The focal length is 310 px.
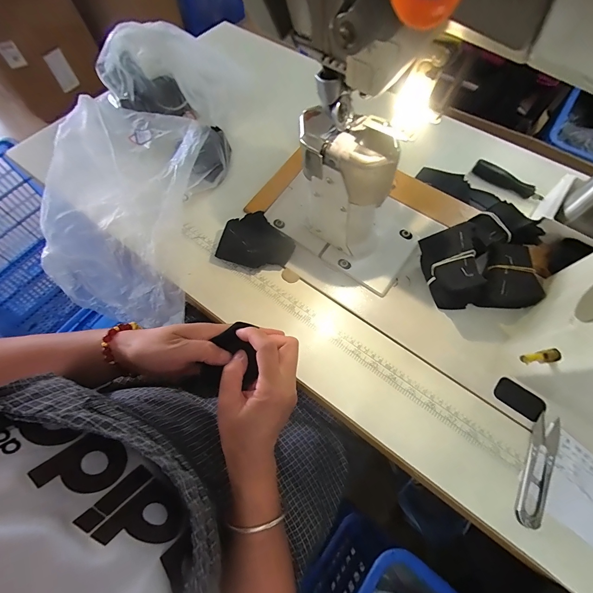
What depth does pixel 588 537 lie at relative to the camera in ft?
0.974

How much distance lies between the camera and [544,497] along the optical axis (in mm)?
307

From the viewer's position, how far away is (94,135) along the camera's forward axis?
491 millimetres

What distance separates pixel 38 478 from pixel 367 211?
14.10 inches

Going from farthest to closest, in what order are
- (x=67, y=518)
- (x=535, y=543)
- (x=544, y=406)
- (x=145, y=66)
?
1. (x=145, y=66)
2. (x=544, y=406)
3. (x=535, y=543)
4. (x=67, y=518)

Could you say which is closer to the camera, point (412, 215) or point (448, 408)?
point (448, 408)

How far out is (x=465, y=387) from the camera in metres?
0.365

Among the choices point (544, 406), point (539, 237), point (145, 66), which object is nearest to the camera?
point (544, 406)

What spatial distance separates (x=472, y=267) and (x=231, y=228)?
0.992 feet

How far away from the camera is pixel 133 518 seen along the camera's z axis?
8.58 inches

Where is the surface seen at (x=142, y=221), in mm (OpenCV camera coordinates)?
(-207, -101, 415)

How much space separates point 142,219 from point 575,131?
4.458 feet

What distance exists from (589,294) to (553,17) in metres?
0.243

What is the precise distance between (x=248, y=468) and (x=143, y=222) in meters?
0.332

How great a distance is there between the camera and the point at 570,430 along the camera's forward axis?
1.106 ft

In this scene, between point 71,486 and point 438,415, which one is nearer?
point 71,486

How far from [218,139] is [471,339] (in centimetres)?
44.2

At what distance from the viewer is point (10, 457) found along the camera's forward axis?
210mm

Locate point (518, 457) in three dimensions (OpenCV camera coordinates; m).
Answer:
(0.237, 0.171, 0.329)

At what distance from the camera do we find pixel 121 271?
45.8cm

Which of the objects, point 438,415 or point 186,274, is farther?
point 186,274

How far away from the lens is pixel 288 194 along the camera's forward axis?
471 mm

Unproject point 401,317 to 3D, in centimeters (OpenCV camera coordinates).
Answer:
(13.7, 2.7, 40.2)
